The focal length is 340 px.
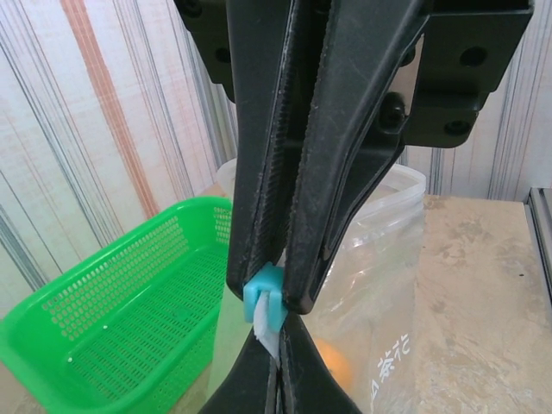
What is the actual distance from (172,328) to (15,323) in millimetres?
191

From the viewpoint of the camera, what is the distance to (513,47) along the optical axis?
3.82 inches

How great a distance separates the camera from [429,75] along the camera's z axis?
0.110m

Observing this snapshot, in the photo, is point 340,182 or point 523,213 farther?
point 523,213

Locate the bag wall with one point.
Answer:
[379, 250]

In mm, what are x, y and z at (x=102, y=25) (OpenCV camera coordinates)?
(-324, -341, 633)

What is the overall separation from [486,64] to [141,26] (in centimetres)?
77.1

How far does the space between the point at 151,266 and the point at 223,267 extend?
124 millimetres

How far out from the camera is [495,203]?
0.642m

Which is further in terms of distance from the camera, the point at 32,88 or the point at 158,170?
the point at 158,170

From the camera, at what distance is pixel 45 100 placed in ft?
1.844

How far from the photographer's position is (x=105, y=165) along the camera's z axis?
0.669 meters

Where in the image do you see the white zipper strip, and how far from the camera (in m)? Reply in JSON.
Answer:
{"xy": [267, 338], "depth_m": 0.074}

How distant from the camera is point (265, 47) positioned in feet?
0.255

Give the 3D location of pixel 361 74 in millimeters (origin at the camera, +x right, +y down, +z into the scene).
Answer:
(19, -27, 70)

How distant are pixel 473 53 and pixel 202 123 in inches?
33.71

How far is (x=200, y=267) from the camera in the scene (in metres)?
0.601

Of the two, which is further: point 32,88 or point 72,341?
point 32,88

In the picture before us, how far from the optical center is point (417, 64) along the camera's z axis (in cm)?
9.6
